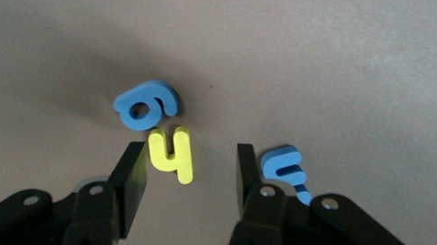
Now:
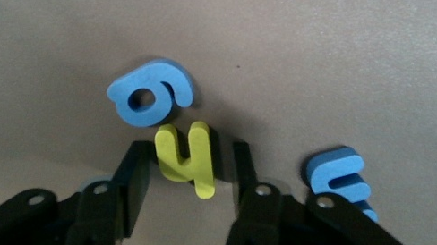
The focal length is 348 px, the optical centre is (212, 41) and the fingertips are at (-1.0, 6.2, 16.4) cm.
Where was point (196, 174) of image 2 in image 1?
[178, 165]
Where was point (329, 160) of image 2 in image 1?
[277, 155]
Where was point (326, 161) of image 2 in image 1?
[274, 156]
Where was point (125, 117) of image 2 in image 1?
[127, 124]
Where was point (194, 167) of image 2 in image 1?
[178, 161]
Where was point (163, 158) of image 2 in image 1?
[154, 154]
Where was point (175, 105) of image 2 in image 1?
[164, 115]
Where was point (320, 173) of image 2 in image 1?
[269, 165]
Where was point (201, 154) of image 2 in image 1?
[183, 150]
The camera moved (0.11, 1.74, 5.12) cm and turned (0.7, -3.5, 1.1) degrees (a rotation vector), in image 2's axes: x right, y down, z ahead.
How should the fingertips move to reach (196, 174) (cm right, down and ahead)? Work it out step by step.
Same point in image 1: (178, 165)
Lens distortion: small
Without the rotation = (178, 165) rotated by (-0.7, 3.5, -1.1) degrees = (202, 170)
Disparity in x = 202 − 196 = 6 px, too small to triangulate
Estimated depth ≈ 14.8 cm
Right of the camera = (x − centre x) × depth ÷ focal length = (196 − 212) × 14.8 ÷ 348 = -0.7 cm
Down from the camera = (y − centre y) × depth ÷ focal length = (174 − 41) × 14.8 ÷ 348 = 5.7 cm
Offset = (right, down, depth) − fingertips = (-0.7, 5.7, 14.8) − (-1.0, 6.2, 16.4) = (0.3, -0.5, -1.6) cm
Between the fingers? yes
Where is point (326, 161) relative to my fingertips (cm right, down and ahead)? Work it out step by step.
Same point in image 1: (274, 156)
Lens distortion: small
Without the rotation = (274, 156) rotated by (-0.7, 3.5, -1.1) degrees = (299, 161)
Disparity in x = 299 − 326 = -27 px
Pixels from centre = 299 − 212 = 87 px
Depth = (focal length × move right − pixels from centre × move ahead) ÷ disparity = (348 × 0.11 − 87 × 5.12) ÷ (-27) = (38.28 − 445.44) ÷ (-27) = -407.16 ÷ (-27) = 15.1 cm
Right of the camera = (x − centre x) × depth ÷ focal length = (326 − 212) × 15.1 ÷ 348 = 4.9 cm
Down from the camera = (y − centre y) × depth ÷ focal length = (161 − 41) × 15.1 ÷ 348 = 5.2 cm
Offset = (right, down, depth) − fingertips = (4.9, 5.2, 15.1) − (-1.0, 6.2, 16.4) = (5.9, -1.0, -1.3) cm
Between the fingers? no
